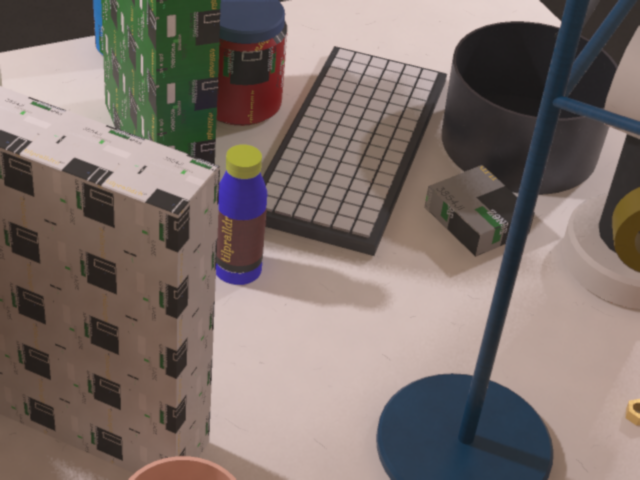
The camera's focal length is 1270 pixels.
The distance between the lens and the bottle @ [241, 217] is 108.2 centimeters.
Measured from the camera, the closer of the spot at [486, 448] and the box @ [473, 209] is the spot at [486, 448].
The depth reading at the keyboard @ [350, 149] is 126.7 centimeters.
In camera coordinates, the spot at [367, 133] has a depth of 128.9 centimeters.
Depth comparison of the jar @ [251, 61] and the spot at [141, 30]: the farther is the jar @ [251, 61].
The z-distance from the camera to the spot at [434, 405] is 103.5 centimeters.
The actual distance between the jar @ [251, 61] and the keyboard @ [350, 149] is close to 13.1 centimeters.
